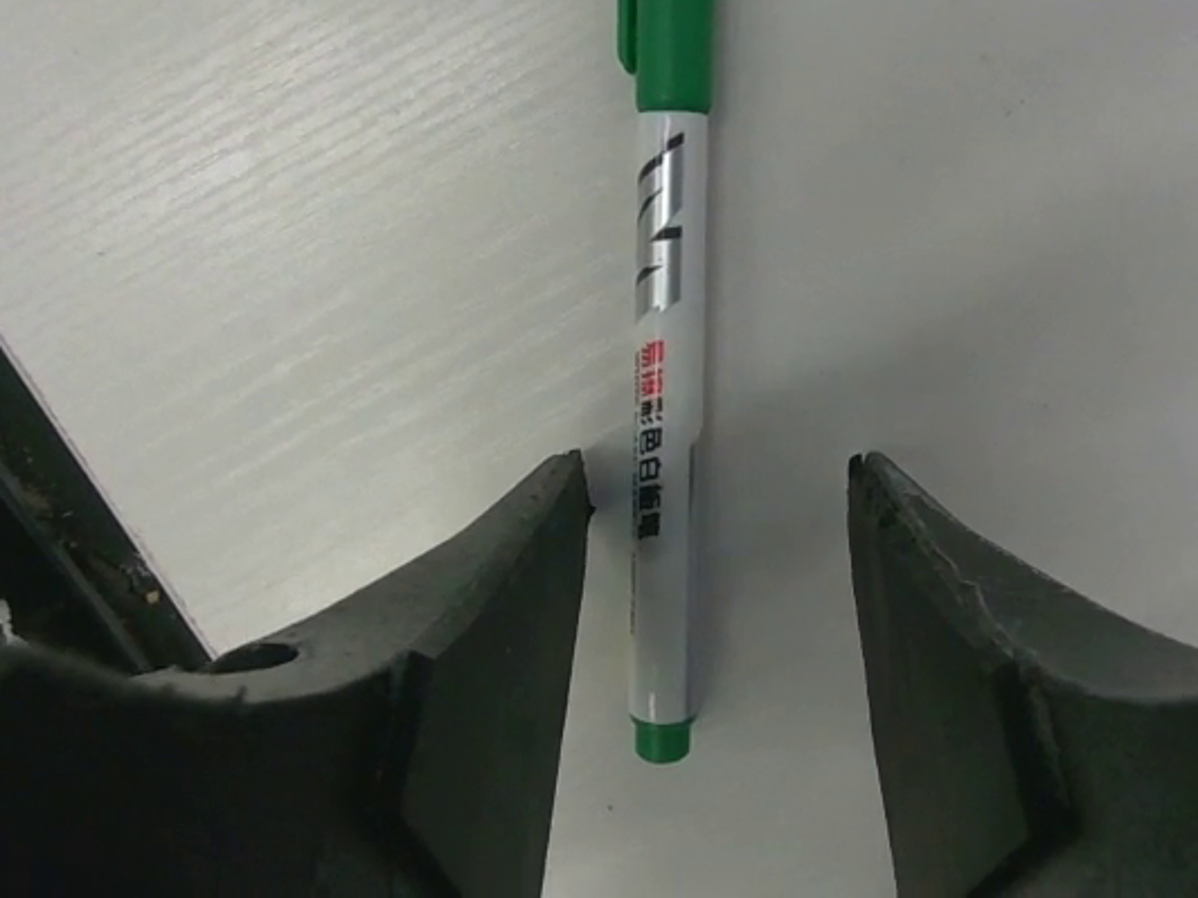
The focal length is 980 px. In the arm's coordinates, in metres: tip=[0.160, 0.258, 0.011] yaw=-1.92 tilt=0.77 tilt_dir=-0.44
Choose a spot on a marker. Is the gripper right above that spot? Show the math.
Marker: at (669, 458)
Where the gripper would land: (714, 463)
Error right in the image ~ -0.007 m
Error up in the image ~ 0.002 m
Image right, in the arm's axes = (cos(yaw), sin(yaw)) = (cos(-1.92), sin(-1.92)) = (-0.342, -0.940)
Image up, in the arm's axes = (-sin(yaw), cos(yaw)) = (0.940, -0.342)
Move = error right * image right + error up * image up = -0.007 * (-0.342, -0.940) + 0.002 * (0.940, -0.342) = (0.004, 0.006) m
Target = tip + move = (0.160, 0.258) + (0.004, 0.006) = (0.164, 0.264) m
Distance to move = sqrt(0.004**2 + 0.006**2) = 0.007 m
Lined up (within 0.02 m)? 0.007 < 0.02, so yes
